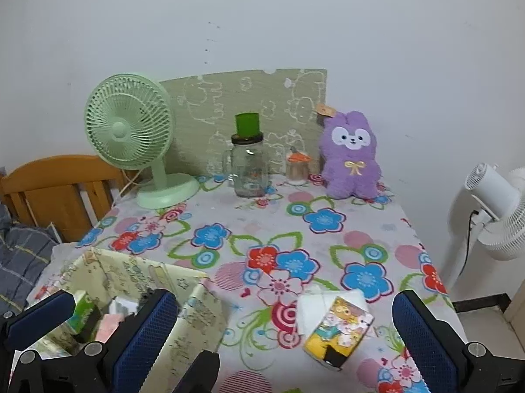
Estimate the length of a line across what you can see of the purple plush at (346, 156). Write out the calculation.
Real size ≈ 11.8 cm
Endpoints: (324, 158), (375, 154)
Size in pixels = √((375 - 324)² + (158 - 154)²) = 51 px
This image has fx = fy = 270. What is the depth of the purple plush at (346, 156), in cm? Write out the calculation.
Depth = focal length × real size / size in pixels = 270 × 11.8 / 51 = 62.5 cm
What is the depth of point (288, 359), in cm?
27.5
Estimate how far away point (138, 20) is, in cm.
49.6
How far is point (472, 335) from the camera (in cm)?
95.7
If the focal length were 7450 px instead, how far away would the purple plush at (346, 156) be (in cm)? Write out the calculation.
Depth = focal length × real size / size in pixels = 7450 × 11.8 / 51 = 1723.7 cm
